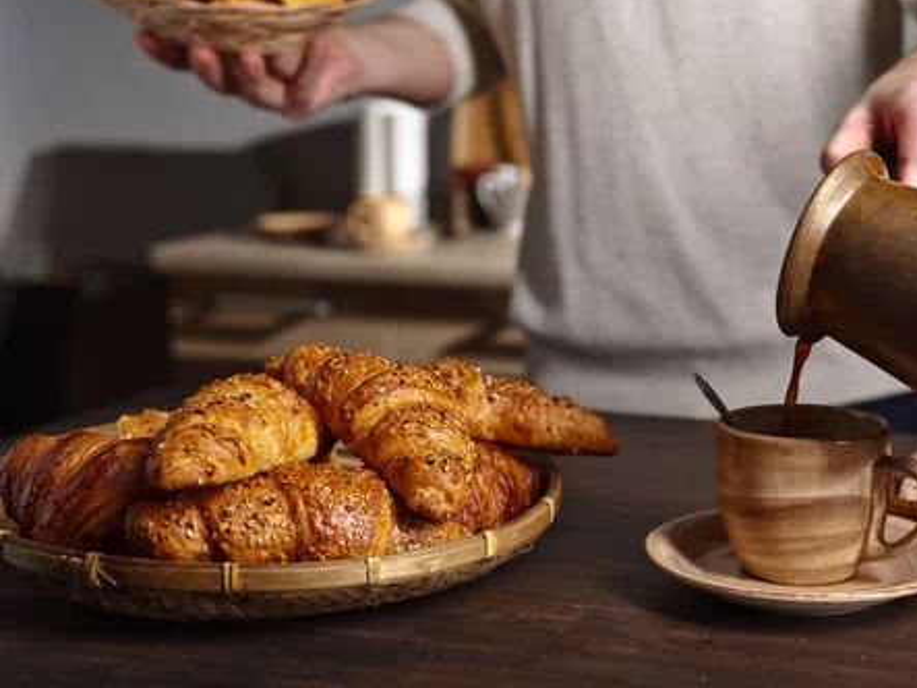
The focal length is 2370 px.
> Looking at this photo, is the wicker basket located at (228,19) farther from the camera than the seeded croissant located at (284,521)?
Yes
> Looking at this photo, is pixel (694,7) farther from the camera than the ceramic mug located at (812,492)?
Yes
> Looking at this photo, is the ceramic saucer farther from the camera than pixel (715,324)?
No
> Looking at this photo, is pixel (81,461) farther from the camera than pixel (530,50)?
No
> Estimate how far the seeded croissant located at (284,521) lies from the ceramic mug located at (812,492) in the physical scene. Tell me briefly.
It's about 0.24 metres.
